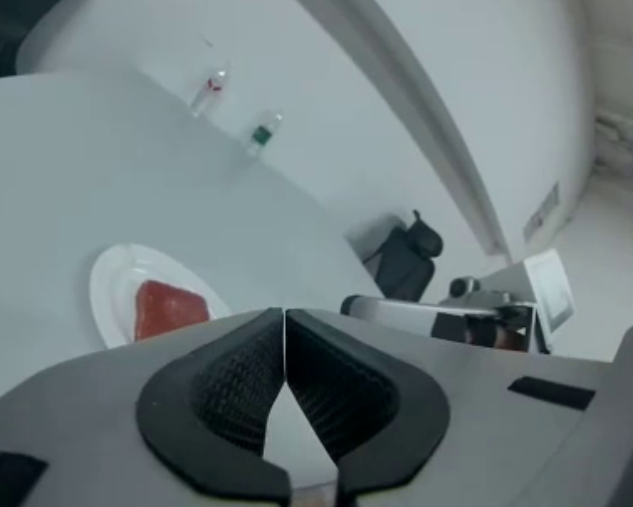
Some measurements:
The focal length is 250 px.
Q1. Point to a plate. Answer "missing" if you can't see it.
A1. 113,277

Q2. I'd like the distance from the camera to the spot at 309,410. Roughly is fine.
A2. 11 cm

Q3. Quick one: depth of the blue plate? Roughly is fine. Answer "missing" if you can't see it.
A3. missing

